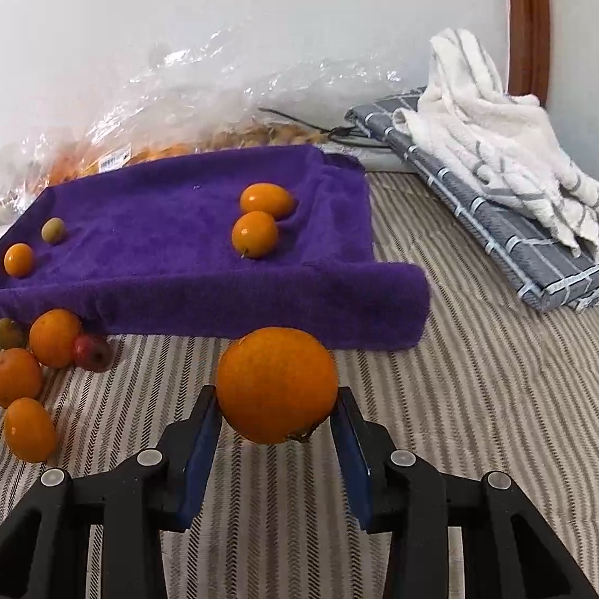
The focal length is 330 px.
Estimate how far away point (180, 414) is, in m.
0.156
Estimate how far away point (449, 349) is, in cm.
16.7
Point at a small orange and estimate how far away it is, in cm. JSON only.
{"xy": [29, 428], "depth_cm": 12.6}
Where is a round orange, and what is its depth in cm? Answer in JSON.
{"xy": [56, 329], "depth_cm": 16.8}
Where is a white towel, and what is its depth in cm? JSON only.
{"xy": [495, 137], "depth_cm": 20.1}
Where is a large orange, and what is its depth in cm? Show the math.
Position in the image: (276, 377)
Endpoints: (217, 397), (336, 371)
Span in the image = sqrt((336 - 217)**2 + (397 - 371)**2) = 122 px
Real span ~ 3.9 cm
Depth = focal length * real span / span in the image = 330 * 3.9 / 122 = 10.5 cm
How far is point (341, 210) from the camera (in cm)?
21.3
